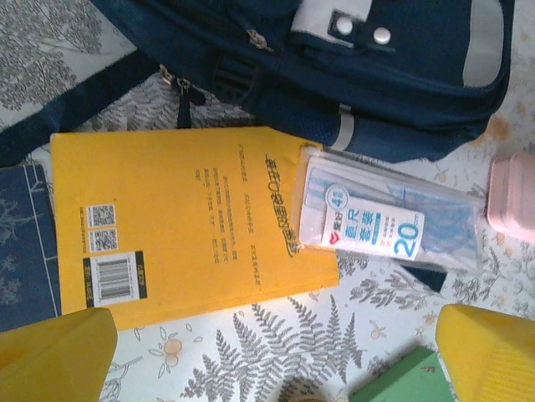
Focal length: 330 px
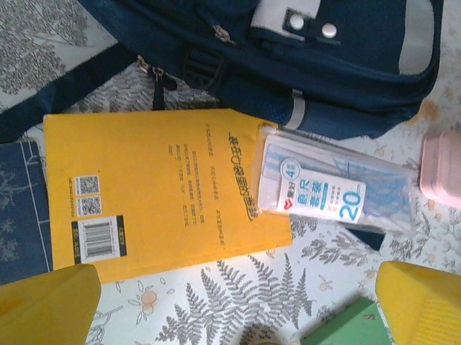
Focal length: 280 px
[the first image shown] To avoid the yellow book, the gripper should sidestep right.
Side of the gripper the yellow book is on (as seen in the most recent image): left
